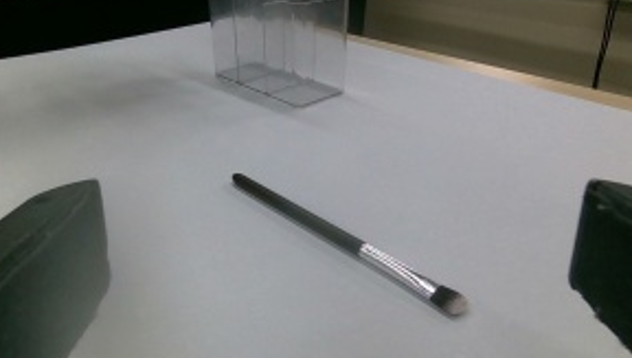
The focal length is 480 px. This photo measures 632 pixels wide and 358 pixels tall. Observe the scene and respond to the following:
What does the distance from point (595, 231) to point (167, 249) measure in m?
0.200

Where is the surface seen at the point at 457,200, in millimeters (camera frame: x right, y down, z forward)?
(80, 12, 274)

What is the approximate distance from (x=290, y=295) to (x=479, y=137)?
206 millimetres

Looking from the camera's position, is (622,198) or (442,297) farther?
(442,297)

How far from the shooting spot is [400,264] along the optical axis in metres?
0.220

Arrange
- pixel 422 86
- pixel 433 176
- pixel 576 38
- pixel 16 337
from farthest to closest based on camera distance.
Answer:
pixel 576 38, pixel 422 86, pixel 433 176, pixel 16 337

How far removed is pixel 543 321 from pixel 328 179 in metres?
0.142

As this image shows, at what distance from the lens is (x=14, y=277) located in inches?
2.31

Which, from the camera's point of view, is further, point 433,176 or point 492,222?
point 433,176

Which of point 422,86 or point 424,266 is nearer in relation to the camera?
point 424,266

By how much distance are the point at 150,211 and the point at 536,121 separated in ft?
0.954

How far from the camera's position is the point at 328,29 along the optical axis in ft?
1.264

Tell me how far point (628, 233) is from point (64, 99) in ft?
1.450

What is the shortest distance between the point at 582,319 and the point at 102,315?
197mm

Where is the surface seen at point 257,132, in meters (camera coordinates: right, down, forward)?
(-0.043, -0.034, 0.354)

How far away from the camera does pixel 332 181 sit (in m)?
0.294

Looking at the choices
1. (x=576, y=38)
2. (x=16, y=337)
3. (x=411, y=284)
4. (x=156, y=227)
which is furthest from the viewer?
(x=576, y=38)

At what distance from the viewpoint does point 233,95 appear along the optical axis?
42.3 centimetres

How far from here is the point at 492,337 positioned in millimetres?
190

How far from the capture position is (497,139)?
34.5 cm

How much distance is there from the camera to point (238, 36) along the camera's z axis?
41.3 centimetres

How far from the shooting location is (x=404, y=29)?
5.571ft

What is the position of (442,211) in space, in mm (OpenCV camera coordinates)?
(69, 18, 266)
